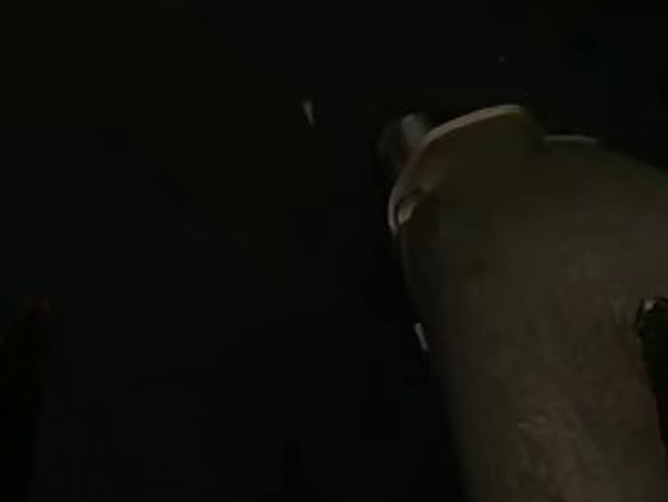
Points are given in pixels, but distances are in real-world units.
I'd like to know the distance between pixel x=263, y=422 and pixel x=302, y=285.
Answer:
0.072m
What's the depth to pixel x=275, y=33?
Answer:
0.532m
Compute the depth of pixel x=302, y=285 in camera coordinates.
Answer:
0.516m
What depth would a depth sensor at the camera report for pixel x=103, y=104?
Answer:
0.515m
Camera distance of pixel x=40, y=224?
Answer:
0.504m
